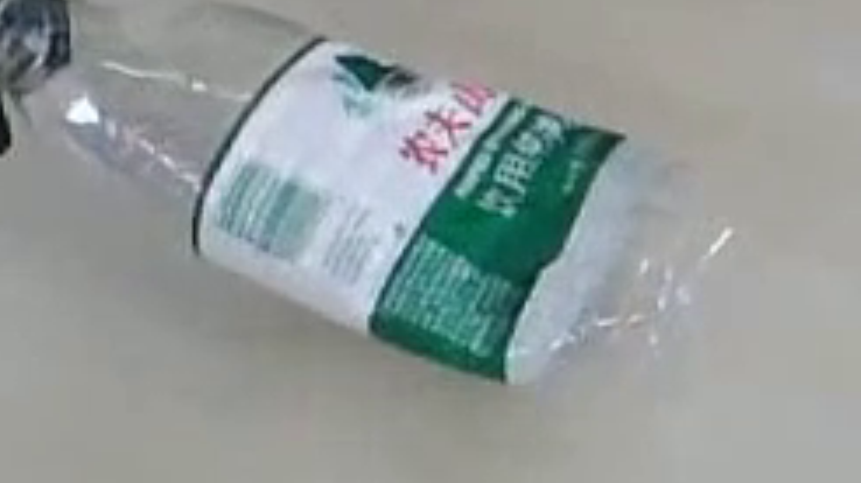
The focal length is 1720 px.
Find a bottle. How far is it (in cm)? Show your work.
Position in the image: (502, 239)
Edges: (294, 298), (381, 62)
Apparent span = sqrt((381 - 294)^2 + (298 - 62)^2) = 252 px
True span: about 6.7 cm
Depth = focal length * true span / apparent span = 1720 * 6.7 / 252 = 45.7 cm
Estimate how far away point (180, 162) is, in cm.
44.2
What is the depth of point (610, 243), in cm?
43.4
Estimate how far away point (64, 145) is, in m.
0.459
